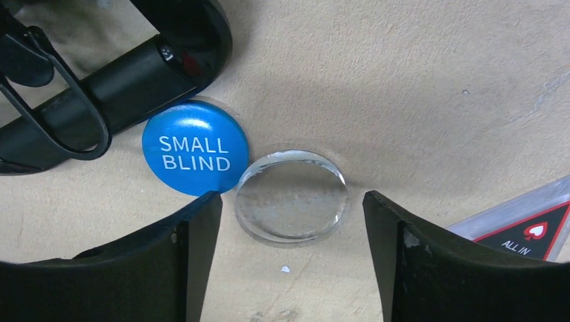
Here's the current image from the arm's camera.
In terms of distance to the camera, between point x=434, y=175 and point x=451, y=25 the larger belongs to point x=434, y=175.
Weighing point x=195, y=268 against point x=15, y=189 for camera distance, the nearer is point x=195, y=268.
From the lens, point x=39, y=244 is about 192 mm away.
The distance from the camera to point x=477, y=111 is 135 mm.
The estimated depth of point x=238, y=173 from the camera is 153 mm.
